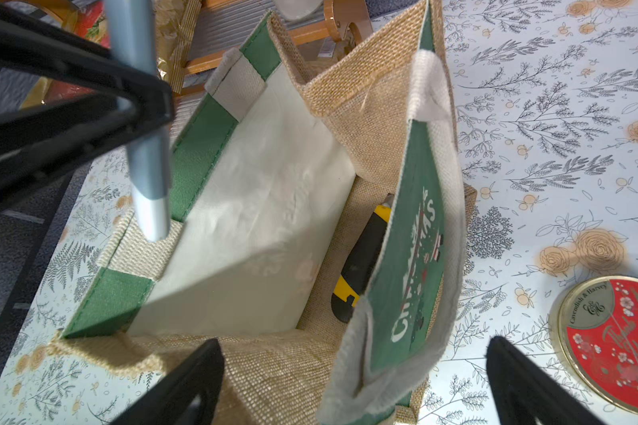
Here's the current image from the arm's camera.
The gripper's remaining advance to be level with the round red tin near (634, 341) is 8.8 cm.
Relative to my fingers, the round red tin is on my right.
